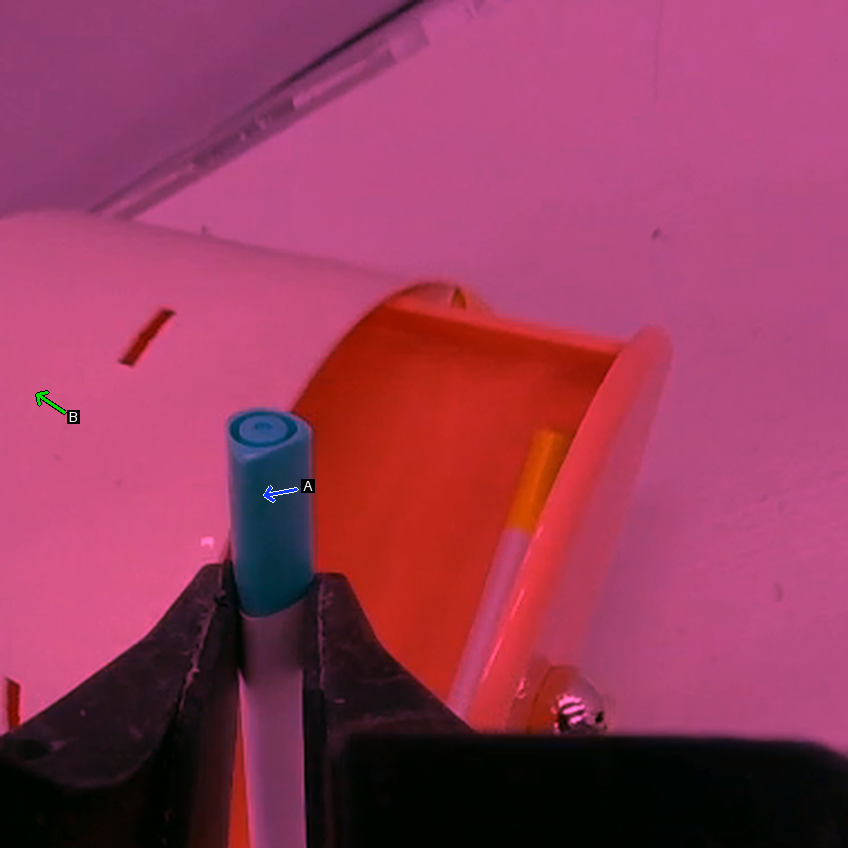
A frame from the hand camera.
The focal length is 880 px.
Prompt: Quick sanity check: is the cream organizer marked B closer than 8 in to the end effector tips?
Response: yep

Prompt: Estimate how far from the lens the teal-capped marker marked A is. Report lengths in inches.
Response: approx. 4.8 in

